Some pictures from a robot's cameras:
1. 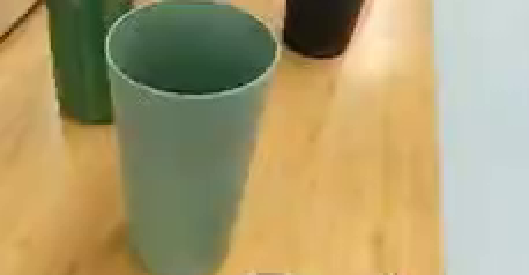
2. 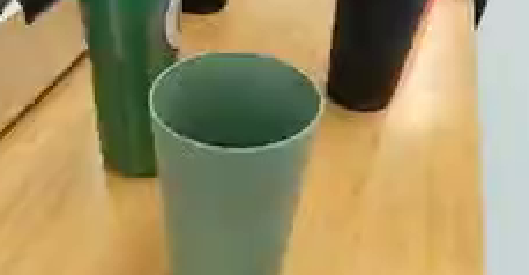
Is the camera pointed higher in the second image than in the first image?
yes

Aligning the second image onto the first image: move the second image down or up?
up

